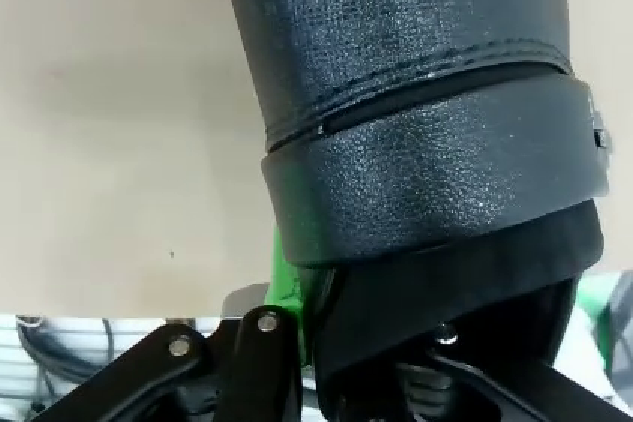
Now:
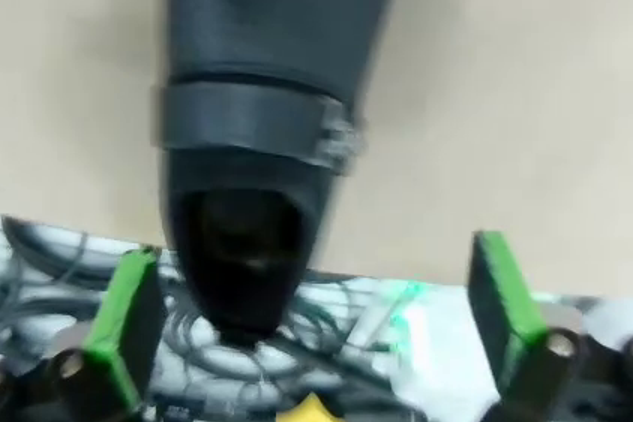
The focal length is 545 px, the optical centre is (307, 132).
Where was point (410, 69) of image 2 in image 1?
hidden
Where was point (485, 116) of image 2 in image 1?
hidden
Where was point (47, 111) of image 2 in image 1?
[41, 184]
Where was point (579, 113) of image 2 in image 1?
[605, 60]
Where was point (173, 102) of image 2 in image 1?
moved
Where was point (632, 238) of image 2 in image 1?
out of view
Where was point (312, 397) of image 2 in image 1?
out of view
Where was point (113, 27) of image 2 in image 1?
[96, 69]
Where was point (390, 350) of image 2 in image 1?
hidden
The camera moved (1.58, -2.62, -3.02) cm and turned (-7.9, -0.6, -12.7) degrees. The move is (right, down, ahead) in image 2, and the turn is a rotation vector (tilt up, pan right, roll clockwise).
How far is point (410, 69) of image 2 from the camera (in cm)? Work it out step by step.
In image 1: hidden, so can't triangulate
Estimated depth ≈ 26.4 cm
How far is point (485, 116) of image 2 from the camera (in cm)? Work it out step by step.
In image 1: hidden, so can't triangulate
Estimated depth ≈ 28.2 cm
